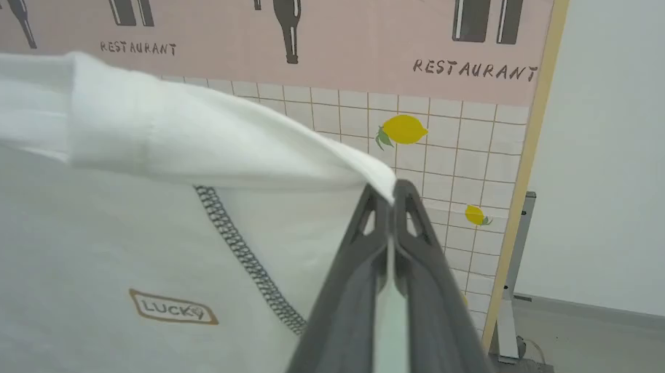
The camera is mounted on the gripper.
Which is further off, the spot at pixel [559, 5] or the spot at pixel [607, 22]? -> spot at pixel [607, 22]
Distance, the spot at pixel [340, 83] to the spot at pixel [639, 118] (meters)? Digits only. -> 0.555
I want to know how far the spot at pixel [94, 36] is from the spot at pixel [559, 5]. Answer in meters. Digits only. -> 0.804
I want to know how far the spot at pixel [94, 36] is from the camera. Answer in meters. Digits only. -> 0.707
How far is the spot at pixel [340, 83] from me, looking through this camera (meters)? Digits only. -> 0.570
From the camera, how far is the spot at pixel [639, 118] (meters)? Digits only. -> 0.580
